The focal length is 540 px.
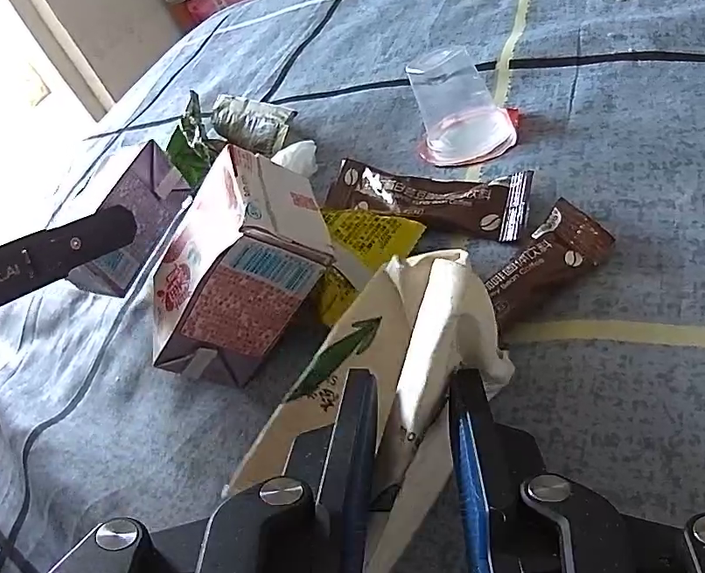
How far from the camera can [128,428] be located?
21.3cm

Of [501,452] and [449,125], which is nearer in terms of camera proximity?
[501,452]

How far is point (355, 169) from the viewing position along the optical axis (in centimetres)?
23.6

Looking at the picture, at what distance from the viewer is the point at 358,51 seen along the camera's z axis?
0.338 metres

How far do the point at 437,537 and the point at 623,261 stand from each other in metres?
0.103

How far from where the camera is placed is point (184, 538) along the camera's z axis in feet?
0.250

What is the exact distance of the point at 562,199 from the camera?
172 millimetres

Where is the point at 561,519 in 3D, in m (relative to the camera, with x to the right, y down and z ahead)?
(0.030, 0.035, 0.070)

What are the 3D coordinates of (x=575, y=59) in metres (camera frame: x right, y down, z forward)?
(0.110, -0.113, 0.234)

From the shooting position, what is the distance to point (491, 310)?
0.417ft

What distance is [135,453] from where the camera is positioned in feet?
0.659

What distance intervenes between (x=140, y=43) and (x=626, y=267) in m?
1.504

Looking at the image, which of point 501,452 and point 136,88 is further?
point 136,88

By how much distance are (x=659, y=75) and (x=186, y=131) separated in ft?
0.819

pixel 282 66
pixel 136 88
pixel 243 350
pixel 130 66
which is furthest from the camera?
pixel 130 66

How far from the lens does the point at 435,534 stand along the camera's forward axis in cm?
13.5

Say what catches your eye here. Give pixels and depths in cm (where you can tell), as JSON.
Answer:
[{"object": "upturned clear cup", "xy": [456, 104]}, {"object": "cream paper wrapper", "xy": [438, 305], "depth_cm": 12.3}]

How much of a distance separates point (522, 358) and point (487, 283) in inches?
1.08
